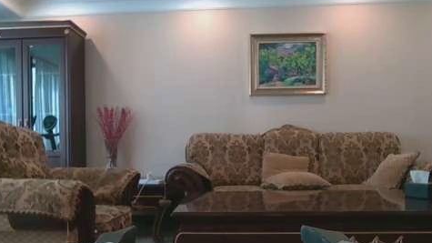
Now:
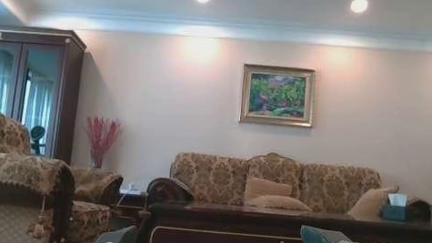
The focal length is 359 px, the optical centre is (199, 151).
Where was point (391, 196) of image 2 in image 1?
[412, 172]
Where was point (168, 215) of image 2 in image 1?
[190, 221]
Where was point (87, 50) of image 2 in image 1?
[88, 37]
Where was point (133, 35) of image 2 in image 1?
[132, 15]
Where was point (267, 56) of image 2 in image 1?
[274, 24]
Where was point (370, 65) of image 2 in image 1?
[384, 22]
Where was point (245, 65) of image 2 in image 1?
[251, 36]
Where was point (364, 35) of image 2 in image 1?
out of view
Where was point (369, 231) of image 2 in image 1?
[392, 220]
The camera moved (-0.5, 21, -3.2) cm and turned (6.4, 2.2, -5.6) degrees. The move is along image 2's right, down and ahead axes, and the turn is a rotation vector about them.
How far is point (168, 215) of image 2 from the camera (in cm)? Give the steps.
Same point in image 1: (190, 221)
Lens distortion: small
Corrected for the turn = (190, 221) rotated by (-6.4, -2.2, 5.6) degrees = (167, 262)
Shift in y = 262 - 215 = 47 px
Pixels from centre = 262 - 151 = 111 px
Depth = (focal length · move down - pixels from centre · move ahead) / shift = (359 · 21 - 111 · (-3.2)) / 47 = (7539 - (-355.2)) / 47 = 7894.2 / 47 = 168.0 cm
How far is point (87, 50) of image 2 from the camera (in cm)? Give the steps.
Same point in image 1: (88, 37)
Lens distortion: small
Corrected for the turn = (88, 37) rotated by (-6.4, -2.2, 5.6) degrees = (86, 68)
Shift in y = 68 - 50 = 18 px
Pixels from centre = 68 - 151 = -83 px
Depth = (focal length · move down - pixels from centre · move ahead) / shift = (359 · 21 - (-83) · (-3.2)) / 18 = (7539 - 265.6) / 18 = 7273.4 / 18 = 404.1 cm
